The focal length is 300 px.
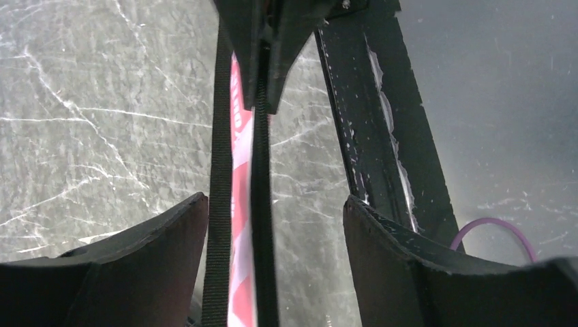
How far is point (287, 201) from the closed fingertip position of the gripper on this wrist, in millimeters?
280

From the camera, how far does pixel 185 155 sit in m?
0.46

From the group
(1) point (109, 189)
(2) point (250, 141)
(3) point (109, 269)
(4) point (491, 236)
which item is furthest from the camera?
(1) point (109, 189)

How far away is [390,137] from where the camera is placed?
41.3cm

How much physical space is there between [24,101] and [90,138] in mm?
154

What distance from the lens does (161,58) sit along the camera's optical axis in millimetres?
486

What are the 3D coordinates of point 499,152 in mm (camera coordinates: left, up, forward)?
(-284, 18, 392)

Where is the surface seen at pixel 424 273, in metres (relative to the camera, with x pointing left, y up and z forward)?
(-0.030, -0.024, 0.065)

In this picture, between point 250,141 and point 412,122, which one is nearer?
point 250,141

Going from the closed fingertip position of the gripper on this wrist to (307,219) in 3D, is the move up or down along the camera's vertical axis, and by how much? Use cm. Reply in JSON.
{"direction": "down", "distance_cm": 6.0}

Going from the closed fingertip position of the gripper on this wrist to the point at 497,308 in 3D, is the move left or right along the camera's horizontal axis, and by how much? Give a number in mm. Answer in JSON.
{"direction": "right", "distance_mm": 39}

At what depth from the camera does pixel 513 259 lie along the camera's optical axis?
37.3 centimetres

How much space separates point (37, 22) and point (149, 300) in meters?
0.68

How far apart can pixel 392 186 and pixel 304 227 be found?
0.448 feet

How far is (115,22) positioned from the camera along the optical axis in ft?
1.67

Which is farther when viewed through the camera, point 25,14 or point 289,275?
point 25,14

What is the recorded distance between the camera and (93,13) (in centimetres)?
51.7

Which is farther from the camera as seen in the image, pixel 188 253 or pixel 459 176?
pixel 459 176

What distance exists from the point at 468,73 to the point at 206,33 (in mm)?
404

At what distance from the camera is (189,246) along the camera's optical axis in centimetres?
12.5

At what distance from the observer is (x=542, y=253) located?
0.37 m

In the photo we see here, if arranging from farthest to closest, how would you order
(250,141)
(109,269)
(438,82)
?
(438,82), (250,141), (109,269)

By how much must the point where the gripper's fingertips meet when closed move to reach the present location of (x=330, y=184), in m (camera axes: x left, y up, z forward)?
(-0.066, -0.010, 0.272)

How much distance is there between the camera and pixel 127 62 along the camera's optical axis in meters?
0.49

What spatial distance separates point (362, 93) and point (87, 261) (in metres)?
0.41

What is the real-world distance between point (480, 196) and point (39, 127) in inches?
27.65

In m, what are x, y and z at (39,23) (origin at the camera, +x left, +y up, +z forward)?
(0.452, 0.258, 0.531)
